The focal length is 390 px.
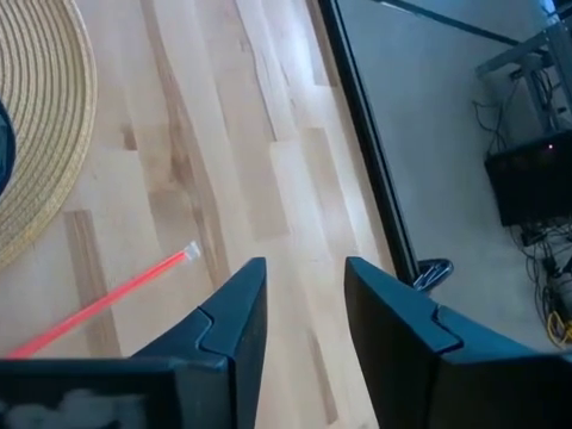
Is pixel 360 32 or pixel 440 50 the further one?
pixel 440 50

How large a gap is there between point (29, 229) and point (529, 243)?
2840 millimetres

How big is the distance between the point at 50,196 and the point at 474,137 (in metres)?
2.660

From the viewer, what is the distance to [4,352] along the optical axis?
23.3 centimetres

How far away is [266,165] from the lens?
15.24 inches

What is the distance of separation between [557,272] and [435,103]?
1409mm

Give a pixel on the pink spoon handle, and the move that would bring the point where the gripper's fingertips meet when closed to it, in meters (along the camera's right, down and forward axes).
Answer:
(103, 302), offset (-0.138, 0.044, 0.162)

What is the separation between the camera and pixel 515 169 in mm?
2349

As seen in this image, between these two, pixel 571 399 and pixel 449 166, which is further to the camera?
pixel 449 166

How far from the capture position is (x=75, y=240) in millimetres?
270

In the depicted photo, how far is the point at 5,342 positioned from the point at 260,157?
0.824ft

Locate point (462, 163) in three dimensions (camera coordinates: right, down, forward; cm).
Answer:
(105.3, -30.2, 232.2)

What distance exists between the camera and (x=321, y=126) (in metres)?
0.447

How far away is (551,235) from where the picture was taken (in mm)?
2525

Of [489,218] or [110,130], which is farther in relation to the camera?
[489,218]

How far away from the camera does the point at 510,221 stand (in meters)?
2.409

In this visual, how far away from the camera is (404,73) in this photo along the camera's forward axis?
2.180 meters

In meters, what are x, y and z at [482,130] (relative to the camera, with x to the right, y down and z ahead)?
(1.294, -0.555, 2.570)
